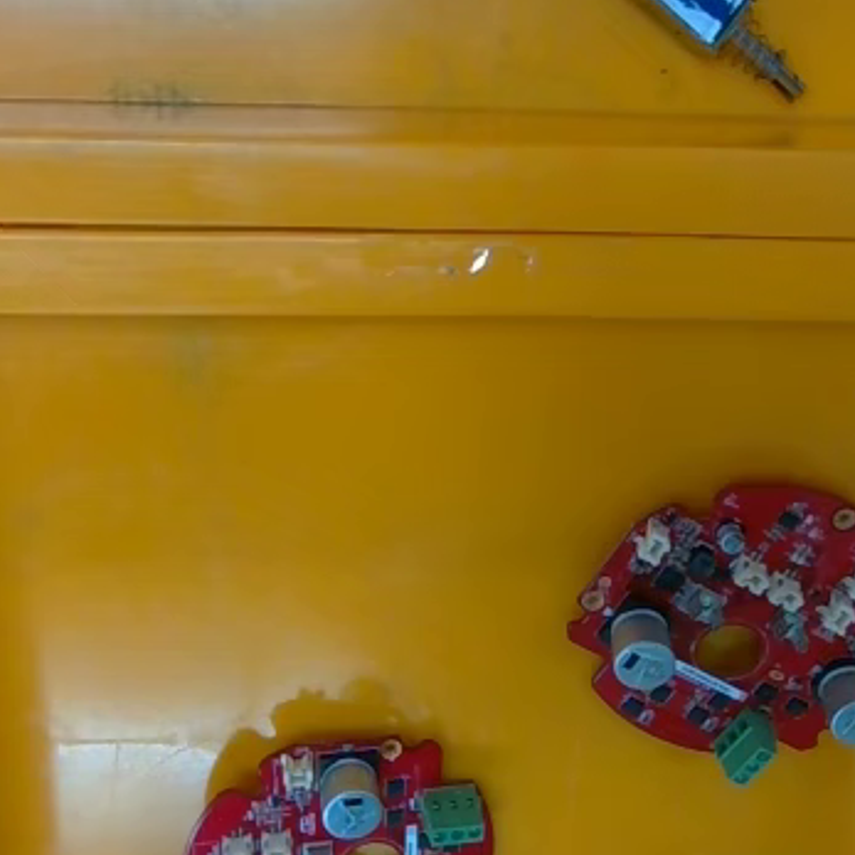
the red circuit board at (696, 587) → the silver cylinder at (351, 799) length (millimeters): 110
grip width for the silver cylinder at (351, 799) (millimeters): 15
